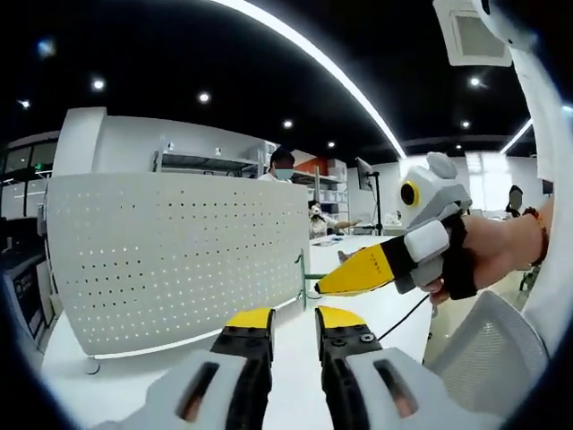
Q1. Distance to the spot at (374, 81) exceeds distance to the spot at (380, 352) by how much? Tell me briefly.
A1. My estimate is 2.13 metres.

